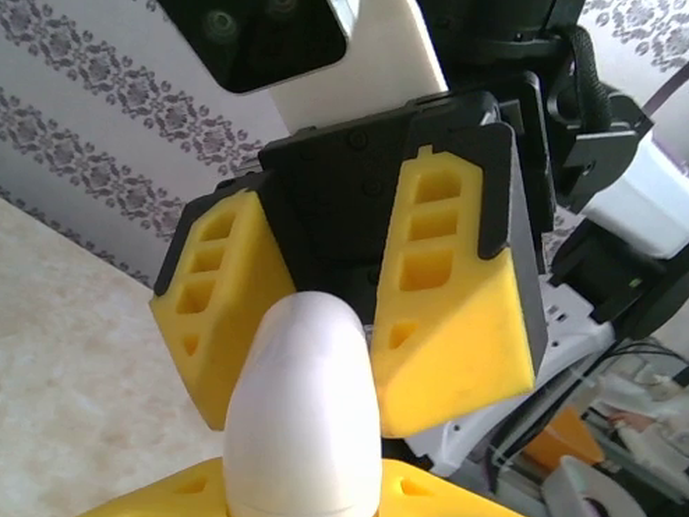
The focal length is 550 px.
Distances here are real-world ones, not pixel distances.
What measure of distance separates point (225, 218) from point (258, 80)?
0.131ft

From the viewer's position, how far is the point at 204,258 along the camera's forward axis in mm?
147

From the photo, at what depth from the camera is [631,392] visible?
3.039 ft

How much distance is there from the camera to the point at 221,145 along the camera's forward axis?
0.746m

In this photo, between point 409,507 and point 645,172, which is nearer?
point 409,507

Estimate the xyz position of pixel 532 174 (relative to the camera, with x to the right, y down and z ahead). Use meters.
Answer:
(0.053, -0.024, 0.162)

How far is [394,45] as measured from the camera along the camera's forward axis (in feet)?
0.520

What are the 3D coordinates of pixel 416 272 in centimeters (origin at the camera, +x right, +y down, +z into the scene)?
(1.5, 0.3, 11.7)

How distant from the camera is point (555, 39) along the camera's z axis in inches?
8.92

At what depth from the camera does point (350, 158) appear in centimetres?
16.3

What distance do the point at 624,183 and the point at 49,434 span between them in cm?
47.9

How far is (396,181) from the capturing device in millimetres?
164

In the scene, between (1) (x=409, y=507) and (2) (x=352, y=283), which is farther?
(2) (x=352, y=283)

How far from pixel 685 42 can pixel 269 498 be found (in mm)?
793

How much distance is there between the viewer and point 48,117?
0.746m

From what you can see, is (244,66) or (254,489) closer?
(254,489)

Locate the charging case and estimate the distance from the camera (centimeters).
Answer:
[300, 399], 6.8 centimeters

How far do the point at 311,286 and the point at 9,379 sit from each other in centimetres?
43.2
